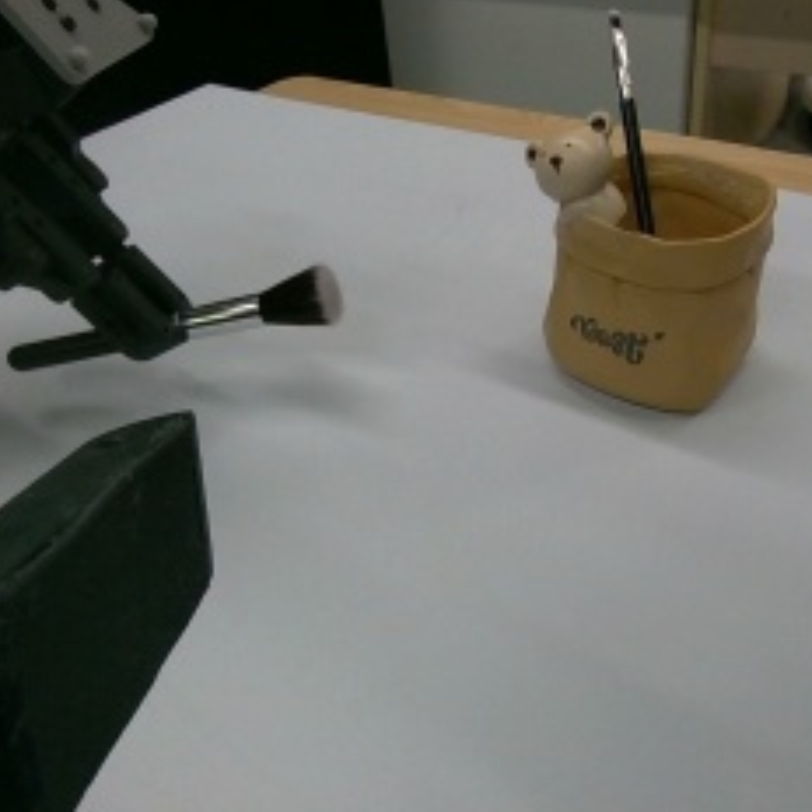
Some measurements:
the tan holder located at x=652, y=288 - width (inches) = 2.9
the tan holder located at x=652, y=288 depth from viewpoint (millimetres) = 261
